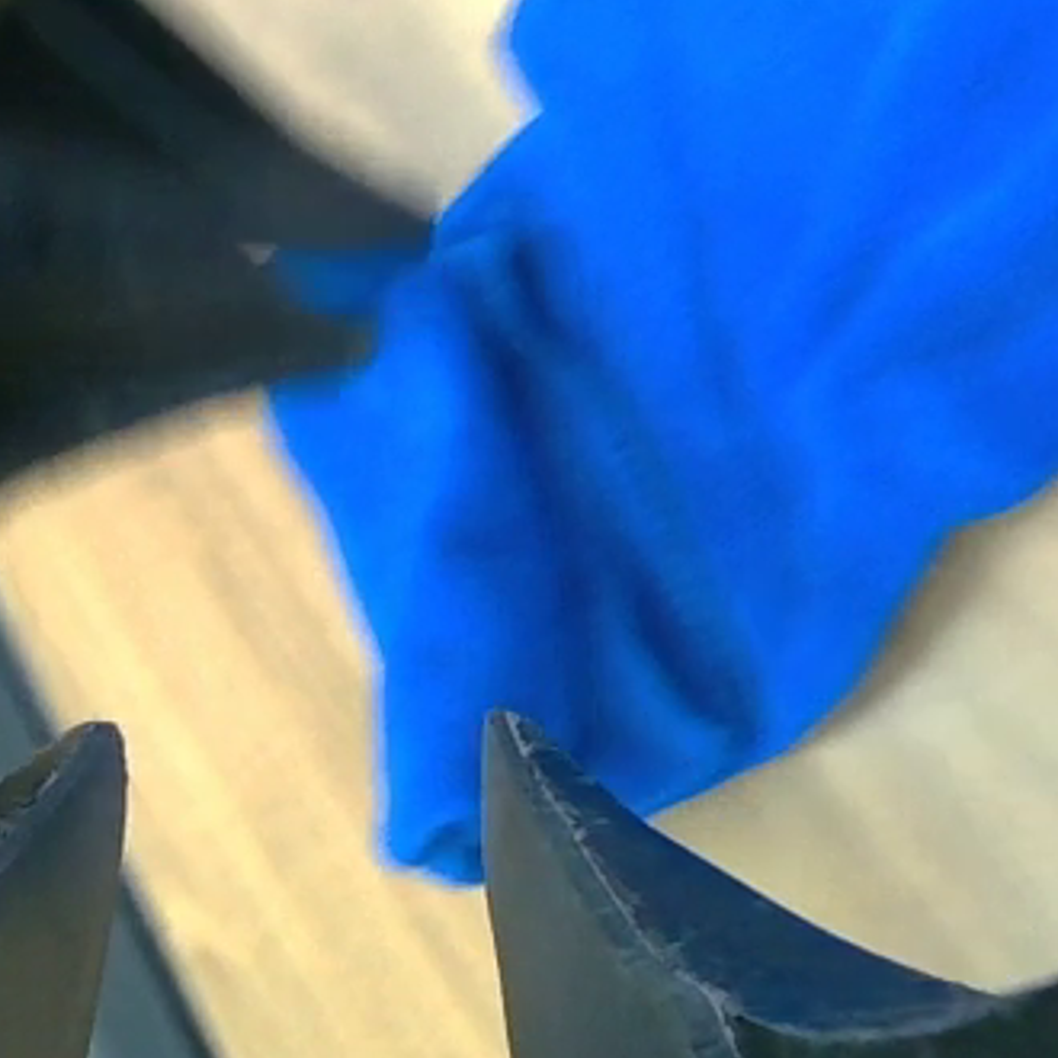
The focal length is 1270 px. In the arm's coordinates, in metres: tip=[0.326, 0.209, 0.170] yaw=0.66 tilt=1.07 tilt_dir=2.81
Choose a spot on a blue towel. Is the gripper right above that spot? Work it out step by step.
Blue towel: at (854, 283)
Where the gripper would land: (815, 650)
Offset right in the picture ~ 0.008 m
Offset up in the picture ~ 0.069 m
Picture right, in the arm's axes = (cos(yaw), sin(yaw)) = (cos(0.66), sin(0.66)) = (0.790, 0.613)
Picture up, in the arm's axes = (-sin(yaw), cos(yaw)) = (-0.613, 0.790)
Move = offset right * picture right + offset up * picture up = 0.008 * (0.790, 0.613) + 0.069 * (-0.613, 0.790) = (-0.036, 0.059) m
Goal = tip + move = (0.326, 0.209) + (-0.036, 0.059) = (0.290, 0.268) m
Distance to move = sqrt((-0.036)**2 + 0.059**2) = 0.069 m
Lined up (within 0.02 m)? 0.069 >= 0.02, so no
